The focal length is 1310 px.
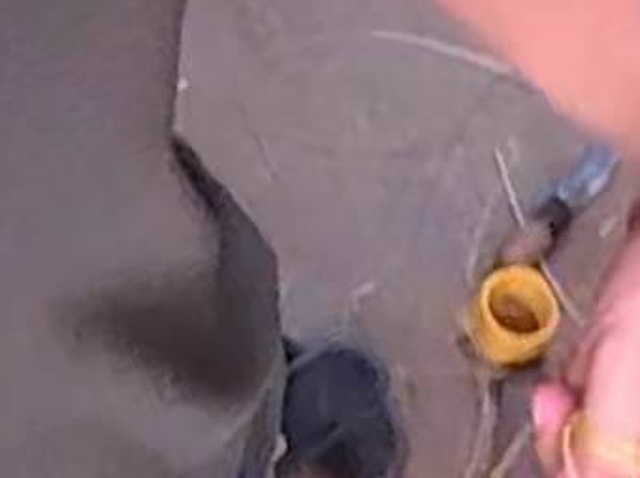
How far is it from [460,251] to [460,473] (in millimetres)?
290

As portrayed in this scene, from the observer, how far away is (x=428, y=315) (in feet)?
5.347

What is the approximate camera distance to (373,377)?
62.62 inches

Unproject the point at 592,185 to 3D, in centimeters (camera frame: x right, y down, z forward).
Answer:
(35.2, -6.9, 172.5)

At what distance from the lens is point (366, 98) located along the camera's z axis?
1.710m

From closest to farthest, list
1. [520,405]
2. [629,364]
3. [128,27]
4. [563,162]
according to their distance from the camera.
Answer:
[128,27] → [629,364] → [520,405] → [563,162]

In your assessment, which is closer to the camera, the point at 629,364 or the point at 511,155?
the point at 629,364

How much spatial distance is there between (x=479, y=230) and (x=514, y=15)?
4.055 ft

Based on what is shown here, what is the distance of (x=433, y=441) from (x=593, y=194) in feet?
1.331

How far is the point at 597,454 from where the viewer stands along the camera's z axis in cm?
39.8

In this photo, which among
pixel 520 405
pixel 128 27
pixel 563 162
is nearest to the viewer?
pixel 128 27

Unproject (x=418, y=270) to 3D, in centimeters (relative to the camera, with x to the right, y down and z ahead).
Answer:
(12.4, 3.9, 165.1)

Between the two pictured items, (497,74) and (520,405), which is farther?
(497,74)

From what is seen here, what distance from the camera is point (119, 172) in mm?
310

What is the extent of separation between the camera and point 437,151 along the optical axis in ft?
5.607

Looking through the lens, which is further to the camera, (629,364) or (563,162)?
(563,162)

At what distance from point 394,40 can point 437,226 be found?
0.264m

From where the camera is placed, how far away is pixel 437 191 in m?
1.695

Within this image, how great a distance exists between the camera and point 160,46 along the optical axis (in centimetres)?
30.6

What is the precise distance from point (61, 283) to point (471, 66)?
1.478 meters

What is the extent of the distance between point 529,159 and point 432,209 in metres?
0.150

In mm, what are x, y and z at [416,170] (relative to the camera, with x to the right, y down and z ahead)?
(124, -88, 1700)

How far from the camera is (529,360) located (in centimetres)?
159.1
